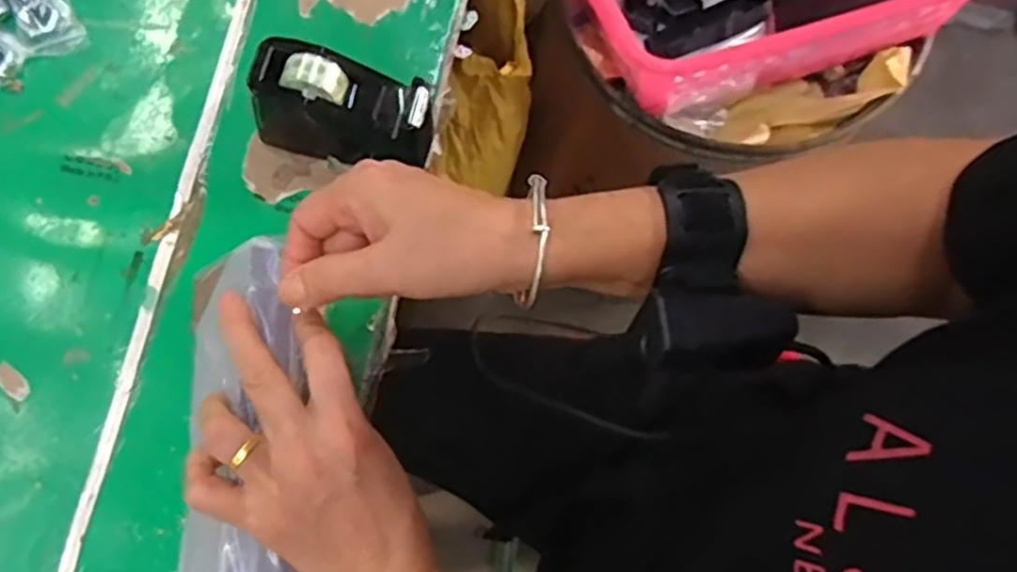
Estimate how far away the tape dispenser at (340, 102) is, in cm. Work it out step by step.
Edge pixels: (247, 83), (433, 133)
Physical size: about 12.5 cm
Size in the image = sqrt((433 - 247)^2 + (133 - 83)^2) = 193 px
Focal length: about 730 px
Distance from the camera = focal length * physical size / size in the image = 730 * 12.5 / 193 = 47.3 cm
